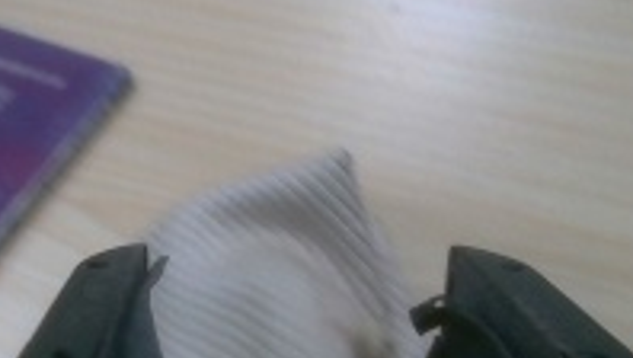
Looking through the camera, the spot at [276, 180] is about 8in away.
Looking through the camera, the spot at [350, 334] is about 7in away.
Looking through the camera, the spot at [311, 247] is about 7in away.
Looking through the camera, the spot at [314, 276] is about 7in away.
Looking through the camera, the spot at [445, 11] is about 10in away.
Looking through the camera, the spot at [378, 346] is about 7in away.
